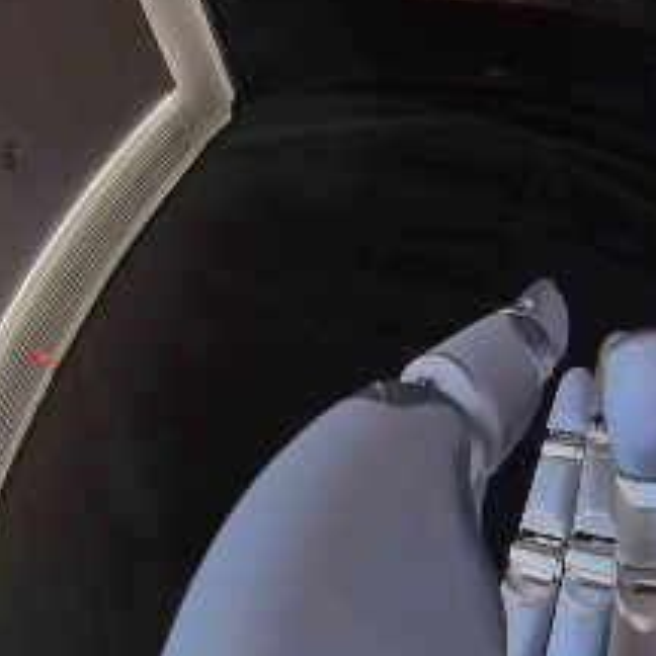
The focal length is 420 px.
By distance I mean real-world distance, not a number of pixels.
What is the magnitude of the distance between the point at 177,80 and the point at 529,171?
1274mm

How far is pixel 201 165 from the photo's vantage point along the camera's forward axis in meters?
1.501

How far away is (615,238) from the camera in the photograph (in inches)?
29.19

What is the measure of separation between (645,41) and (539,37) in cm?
27.4

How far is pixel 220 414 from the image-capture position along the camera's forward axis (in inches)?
35.03

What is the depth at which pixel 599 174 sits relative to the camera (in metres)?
0.841

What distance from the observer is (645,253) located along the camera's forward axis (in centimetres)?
70.0

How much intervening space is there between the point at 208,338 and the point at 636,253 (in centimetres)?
97.2

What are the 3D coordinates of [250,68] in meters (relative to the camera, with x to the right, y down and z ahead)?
(-0.323, -0.785, 1.540)

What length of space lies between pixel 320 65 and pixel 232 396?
0.977 meters

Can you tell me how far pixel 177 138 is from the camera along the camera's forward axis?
154.8 cm

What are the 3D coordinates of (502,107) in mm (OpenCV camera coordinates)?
(445, -518, 1069)

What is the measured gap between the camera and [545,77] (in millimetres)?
1006

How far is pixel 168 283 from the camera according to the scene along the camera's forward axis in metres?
1.211

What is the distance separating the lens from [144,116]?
148.4cm

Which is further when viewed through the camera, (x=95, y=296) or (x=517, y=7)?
(x=95, y=296)

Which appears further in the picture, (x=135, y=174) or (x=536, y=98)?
(x=135, y=174)

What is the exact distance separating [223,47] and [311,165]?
2.225 ft

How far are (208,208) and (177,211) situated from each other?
0.151 m

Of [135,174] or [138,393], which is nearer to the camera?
[138,393]

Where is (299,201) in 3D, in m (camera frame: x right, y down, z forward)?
(-0.084, -0.271, 1.143)
